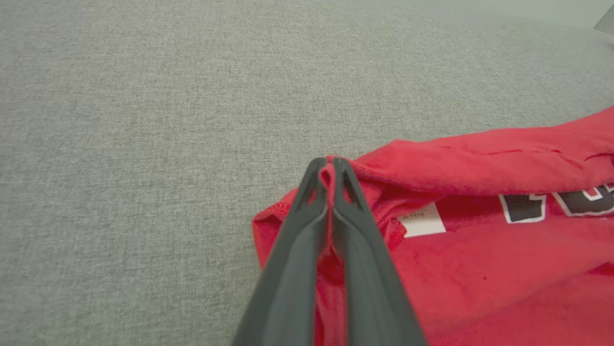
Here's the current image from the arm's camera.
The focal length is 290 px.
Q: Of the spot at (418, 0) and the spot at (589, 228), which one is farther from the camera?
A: spot at (418, 0)
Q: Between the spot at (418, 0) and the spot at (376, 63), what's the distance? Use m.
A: 0.615
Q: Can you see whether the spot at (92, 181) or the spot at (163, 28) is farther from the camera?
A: spot at (163, 28)
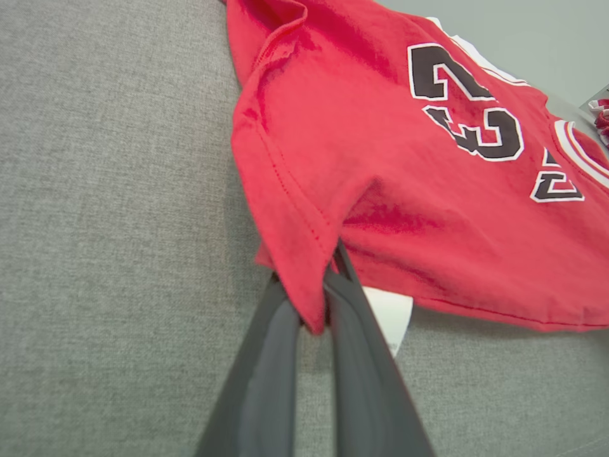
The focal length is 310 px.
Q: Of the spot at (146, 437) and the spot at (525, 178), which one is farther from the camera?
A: spot at (525, 178)
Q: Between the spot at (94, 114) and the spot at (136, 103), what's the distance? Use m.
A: 0.019
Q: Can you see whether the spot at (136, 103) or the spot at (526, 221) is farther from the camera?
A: spot at (526, 221)
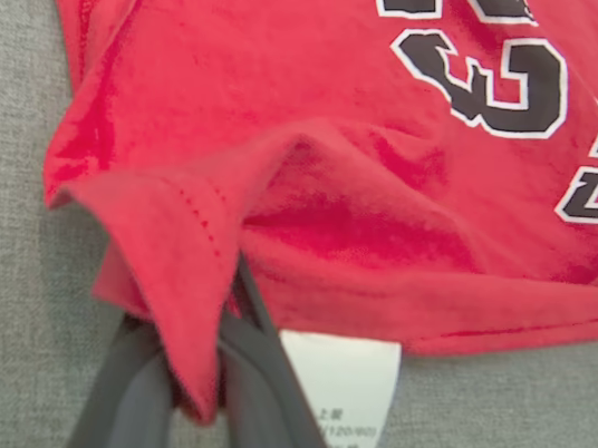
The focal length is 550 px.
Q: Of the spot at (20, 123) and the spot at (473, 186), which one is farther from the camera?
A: spot at (473, 186)
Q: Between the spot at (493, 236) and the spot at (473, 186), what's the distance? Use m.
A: 0.021
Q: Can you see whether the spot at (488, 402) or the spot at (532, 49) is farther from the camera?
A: spot at (532, 49)
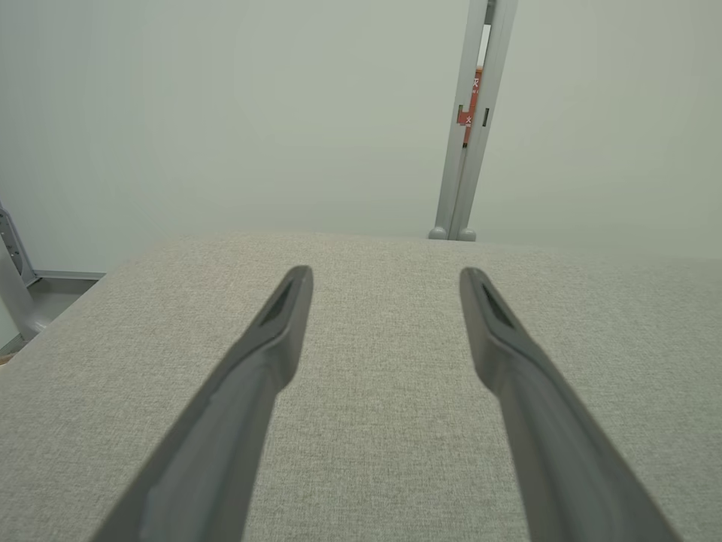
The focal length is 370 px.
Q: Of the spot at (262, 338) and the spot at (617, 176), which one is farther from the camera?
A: spot at (617, 176)
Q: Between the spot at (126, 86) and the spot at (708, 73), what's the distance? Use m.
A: 1.123
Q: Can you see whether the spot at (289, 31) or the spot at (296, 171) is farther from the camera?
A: spot at (296, 171)
